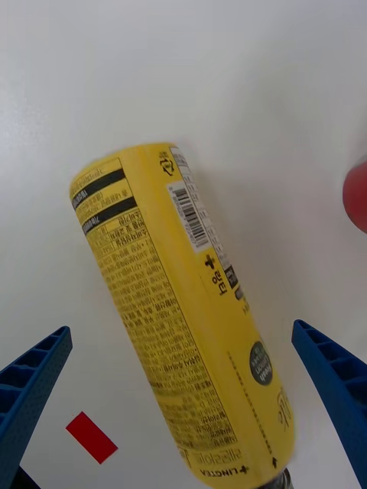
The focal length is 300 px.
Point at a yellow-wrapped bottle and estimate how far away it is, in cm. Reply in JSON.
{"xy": [190, 323], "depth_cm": 12.8}
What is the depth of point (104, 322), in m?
0.201
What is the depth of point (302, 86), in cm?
17.4
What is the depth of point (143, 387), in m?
0.199
